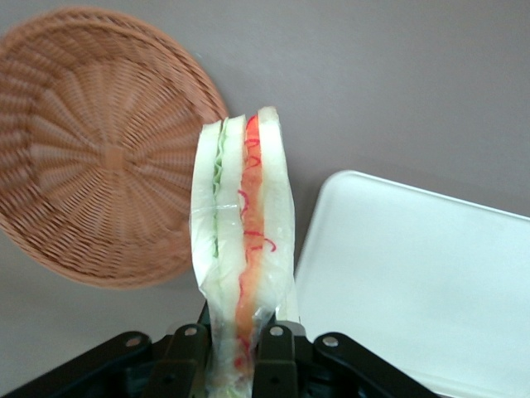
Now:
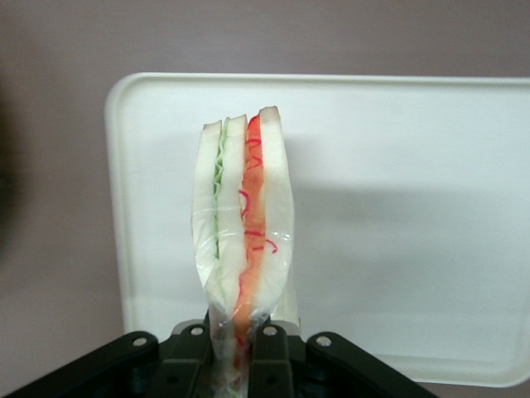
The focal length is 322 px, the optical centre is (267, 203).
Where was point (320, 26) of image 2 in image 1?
[476, 168]
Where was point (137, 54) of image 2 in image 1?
[353, 153]
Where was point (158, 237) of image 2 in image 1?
[323, 273]
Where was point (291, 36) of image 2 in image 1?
[456, 170]
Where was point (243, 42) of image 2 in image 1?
[425, 165]
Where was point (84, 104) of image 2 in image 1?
[303, 175]
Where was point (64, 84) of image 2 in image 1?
[294, 159]
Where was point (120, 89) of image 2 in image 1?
[334, 173]
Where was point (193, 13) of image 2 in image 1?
[399, 139]
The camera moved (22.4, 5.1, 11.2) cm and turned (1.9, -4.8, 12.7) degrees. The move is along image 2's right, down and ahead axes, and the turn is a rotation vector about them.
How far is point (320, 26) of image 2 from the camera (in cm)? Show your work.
Match in image 1: (476, 168)
Lens distortion: small
Corrected for the turn = (476, 168) rotated by (-1.9, 4.8, -12.7) degrees = (502, 126)
Shift in x = 502 - 320 = 182 px
Pixels from centre = 502 - 267 = 235 px
Depth = (focal length * move right - pixels from centre * move ahead) / shift = (322 * 22.4 - 235 * 11.2) / 182 = (7212.8 - 2632) / 182 = 4580.8 / 182 = 25.2 cm
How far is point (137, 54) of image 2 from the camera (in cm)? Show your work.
Match in image 1: (353, 153)
Lens distortion: small
Corrected for the turn = (353, 153) rotated by (-1.9, 4.8, -12.7) degrees = (370, 142)
Shift in x = 370 - 137 = 233 px
Pixels from centre = 370 - 267 = 103 px
Depth = (focal length * move right - pixels from centre * move ahead) / shift = (322 * 22.4 - 103 * 11.2) / 233 = (7212.8 - 1153.6) / 233 = 6059.2 / 233 = 26.0 cm
